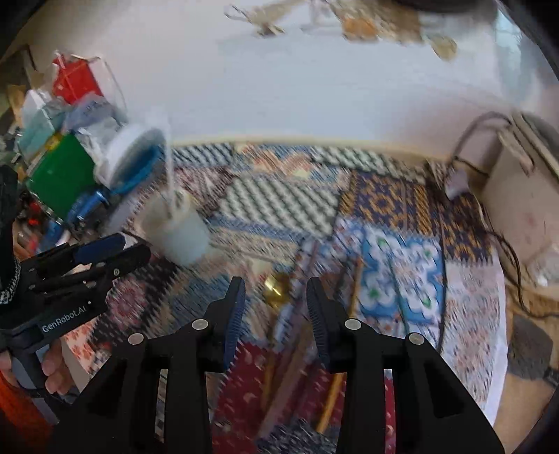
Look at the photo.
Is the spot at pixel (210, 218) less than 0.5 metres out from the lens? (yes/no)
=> yes
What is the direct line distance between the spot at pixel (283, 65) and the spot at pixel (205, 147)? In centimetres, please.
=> about 27 centimetres
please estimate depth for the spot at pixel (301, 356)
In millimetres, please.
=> about 219 millimetres
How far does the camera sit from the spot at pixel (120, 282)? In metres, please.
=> about 0.33 metres
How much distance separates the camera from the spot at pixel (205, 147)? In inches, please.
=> about 19 inches
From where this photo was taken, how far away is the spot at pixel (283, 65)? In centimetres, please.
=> about 28 centimetres
